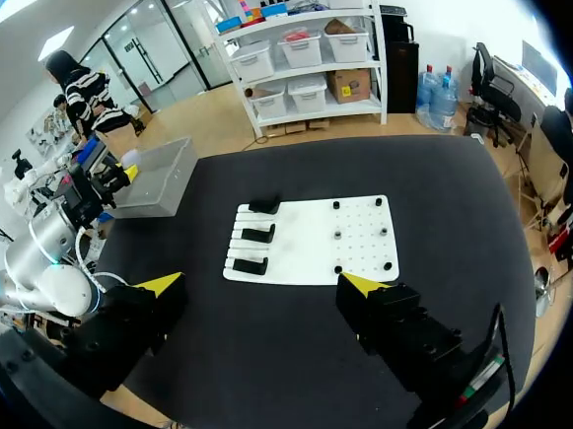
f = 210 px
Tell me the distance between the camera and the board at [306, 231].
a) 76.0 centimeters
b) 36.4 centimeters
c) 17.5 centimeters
b

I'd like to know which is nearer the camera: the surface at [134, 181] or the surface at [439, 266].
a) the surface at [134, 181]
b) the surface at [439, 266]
b

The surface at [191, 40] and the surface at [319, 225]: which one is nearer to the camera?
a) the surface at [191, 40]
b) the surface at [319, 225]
b

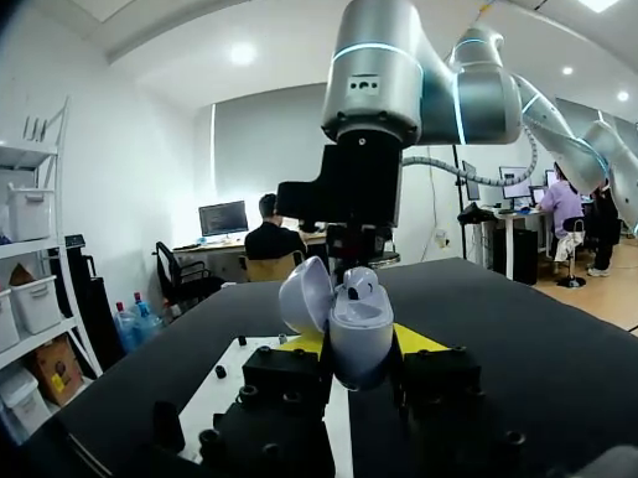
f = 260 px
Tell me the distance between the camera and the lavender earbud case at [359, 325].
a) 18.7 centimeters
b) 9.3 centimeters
b

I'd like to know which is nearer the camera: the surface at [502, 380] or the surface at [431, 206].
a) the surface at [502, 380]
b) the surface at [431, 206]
a

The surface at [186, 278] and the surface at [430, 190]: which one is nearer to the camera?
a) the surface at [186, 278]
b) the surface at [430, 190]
a

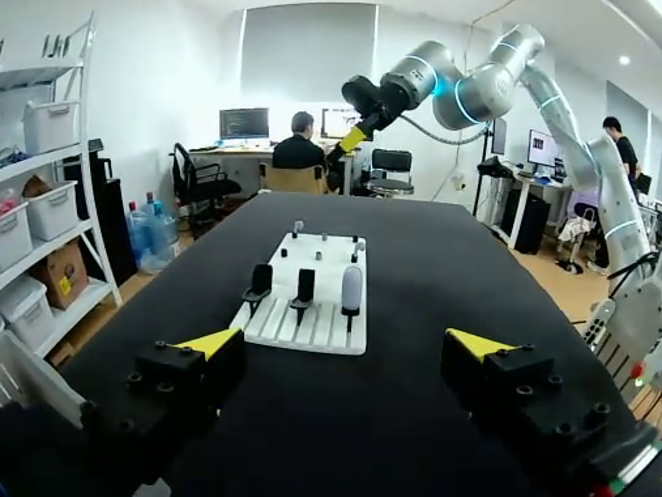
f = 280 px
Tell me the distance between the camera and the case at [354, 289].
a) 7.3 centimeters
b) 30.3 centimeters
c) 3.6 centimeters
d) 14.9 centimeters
b

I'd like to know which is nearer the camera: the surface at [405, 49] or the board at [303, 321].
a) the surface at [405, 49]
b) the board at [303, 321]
b

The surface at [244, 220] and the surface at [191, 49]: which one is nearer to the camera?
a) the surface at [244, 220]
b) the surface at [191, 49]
a

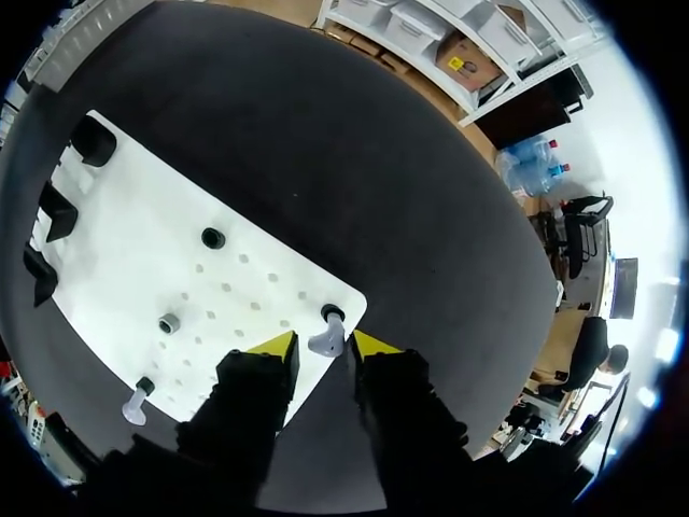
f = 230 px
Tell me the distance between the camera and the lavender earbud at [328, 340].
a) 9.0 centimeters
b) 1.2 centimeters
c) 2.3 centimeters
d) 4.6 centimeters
a

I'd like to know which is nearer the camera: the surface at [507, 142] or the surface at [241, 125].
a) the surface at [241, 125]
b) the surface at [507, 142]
a

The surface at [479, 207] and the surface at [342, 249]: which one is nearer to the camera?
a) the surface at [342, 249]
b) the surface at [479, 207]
a

